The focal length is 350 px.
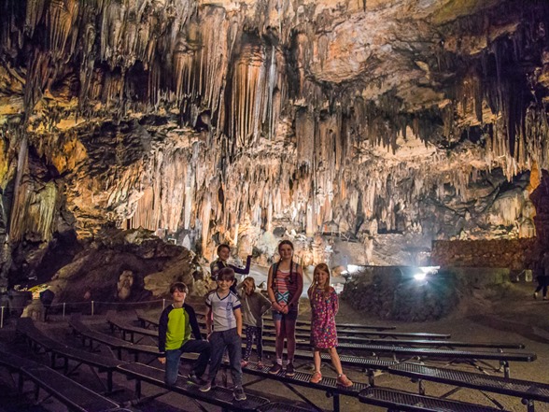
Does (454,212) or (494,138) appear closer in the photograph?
(494,138)

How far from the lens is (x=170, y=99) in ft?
36.0

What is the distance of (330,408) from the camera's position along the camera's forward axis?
390 cm

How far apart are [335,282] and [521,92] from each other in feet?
41.1

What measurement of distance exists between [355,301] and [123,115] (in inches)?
397

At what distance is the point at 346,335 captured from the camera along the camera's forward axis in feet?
22.0

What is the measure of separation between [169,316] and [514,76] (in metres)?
12.2

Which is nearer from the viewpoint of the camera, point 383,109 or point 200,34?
point 200,34

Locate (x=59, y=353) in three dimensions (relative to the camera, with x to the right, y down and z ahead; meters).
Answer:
(-2.70, 1.85, 4.43)

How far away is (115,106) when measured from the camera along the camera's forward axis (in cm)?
1182

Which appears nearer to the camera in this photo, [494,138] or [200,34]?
[200,34]

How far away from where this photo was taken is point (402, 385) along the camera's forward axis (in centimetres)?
461

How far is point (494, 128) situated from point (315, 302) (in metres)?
12.8

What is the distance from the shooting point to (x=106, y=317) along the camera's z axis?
9.07 meters

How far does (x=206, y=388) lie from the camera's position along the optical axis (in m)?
3.29

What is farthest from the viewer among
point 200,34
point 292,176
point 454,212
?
point 454,212

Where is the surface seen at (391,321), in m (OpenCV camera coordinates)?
(3.17, 3.14, 9.62)

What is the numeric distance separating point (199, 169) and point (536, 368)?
1412 cm

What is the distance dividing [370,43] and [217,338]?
31.6 feet

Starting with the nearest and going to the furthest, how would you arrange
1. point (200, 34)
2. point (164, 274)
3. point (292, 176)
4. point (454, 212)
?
point (200, 34) < point (164, 274) < point (292, 176) < point (454, 212)

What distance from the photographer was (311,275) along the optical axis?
23.8m

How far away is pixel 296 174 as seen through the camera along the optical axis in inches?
698

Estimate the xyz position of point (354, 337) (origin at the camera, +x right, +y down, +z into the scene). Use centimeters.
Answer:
(138, 228, 616)
